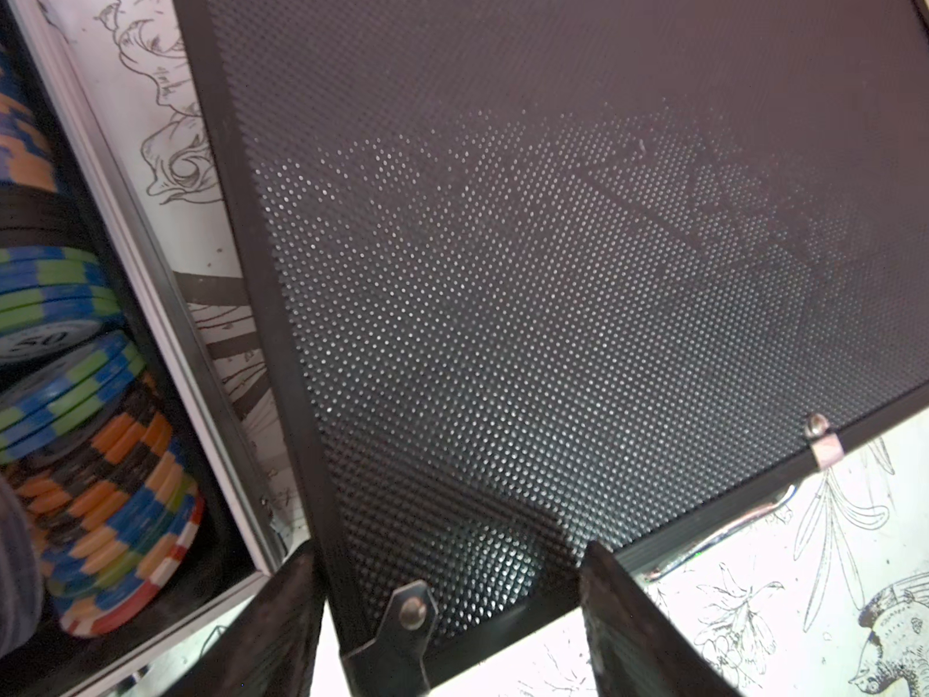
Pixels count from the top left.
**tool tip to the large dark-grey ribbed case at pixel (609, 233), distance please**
9.2 cm

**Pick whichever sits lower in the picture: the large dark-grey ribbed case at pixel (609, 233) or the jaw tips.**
the jaw tips

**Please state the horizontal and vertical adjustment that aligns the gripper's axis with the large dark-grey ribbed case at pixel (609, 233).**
4.4 cm to the right, 6.3 cm up

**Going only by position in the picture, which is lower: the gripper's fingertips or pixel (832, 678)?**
pixel (832, 678)

